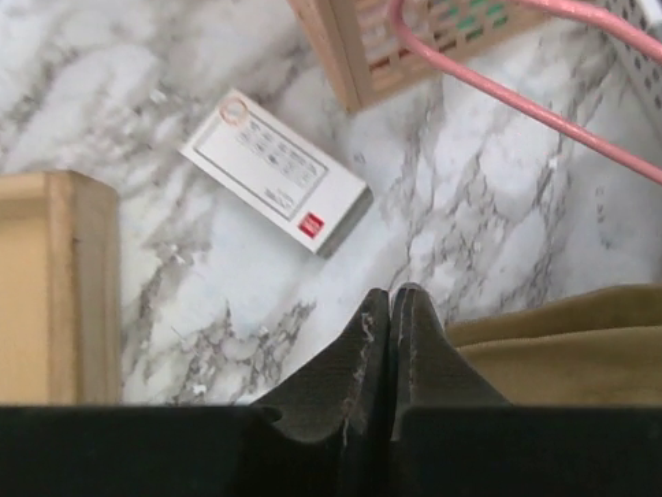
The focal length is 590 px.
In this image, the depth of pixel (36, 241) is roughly 43.2 centimeters.
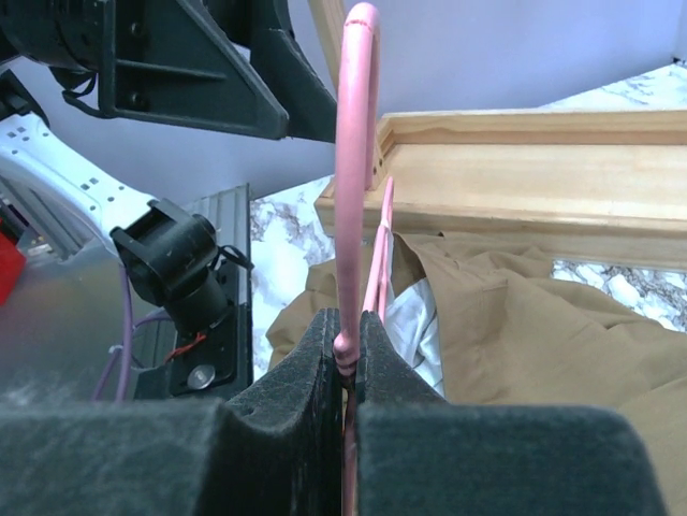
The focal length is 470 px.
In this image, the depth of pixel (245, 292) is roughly 56.7 centimeters.
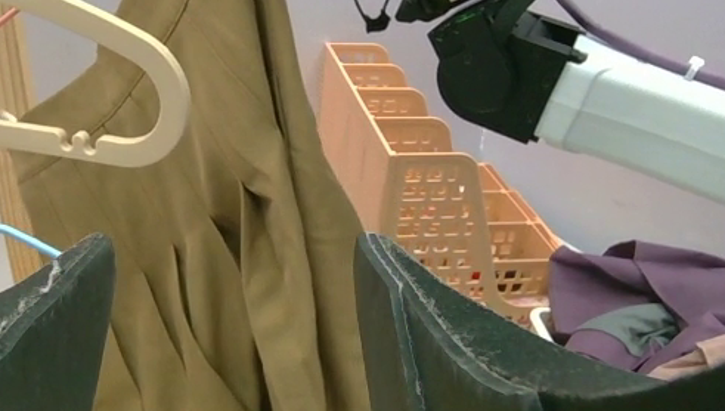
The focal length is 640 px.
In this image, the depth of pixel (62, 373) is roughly 10.2 centimeters.
